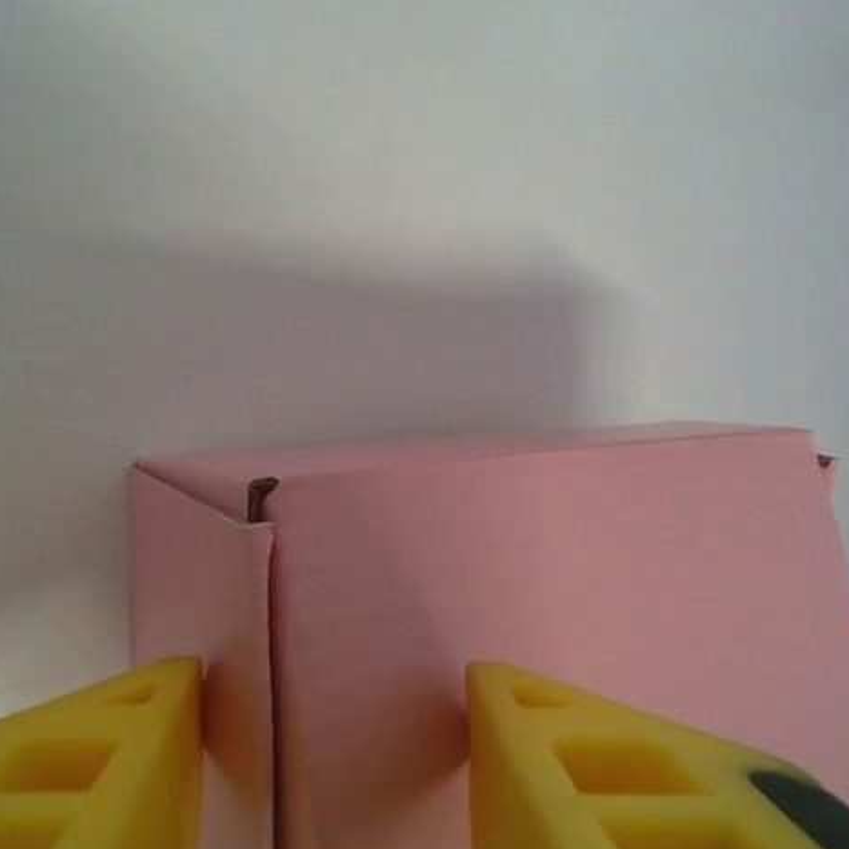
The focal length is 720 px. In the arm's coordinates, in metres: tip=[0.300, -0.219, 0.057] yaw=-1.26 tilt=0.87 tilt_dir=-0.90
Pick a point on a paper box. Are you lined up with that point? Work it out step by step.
Paper box: at (657, 568)
Going straight down, the gripper lands at: (349, 697)
Error right in the picture: about 0.056 m
Error up in the picture: about 0.007 m
Picture right, in the arm's axes = (cos(yaw), sin(yaw)) = (cos(-1.26), sin(-1.26)) = (0.306, -0.952)
Picture up, in the arm's axes = (-sin(yaw), cos(yaw)) = (0.952, 0.306)
Move = error right * picture right + error up * picture up = 0.056 * (0.306, -0.952) + 0.007 * (0.952, 0.306) = (0.024, -0.051) m
New position = tip + move = (0.300, -0.219) + (0.024, -0.051) = (0.324, -0.270) m
Distance to move = sqrt(0.024^2 + (-0.051)^2) = 0.056 m
Lined up (within 0.02 m)? 0.056 >= 0.02, so no
